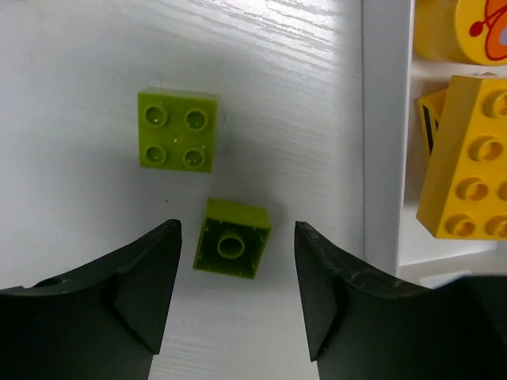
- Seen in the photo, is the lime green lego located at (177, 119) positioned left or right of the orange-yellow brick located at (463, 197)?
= left
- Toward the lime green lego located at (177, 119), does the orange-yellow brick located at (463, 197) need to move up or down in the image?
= up
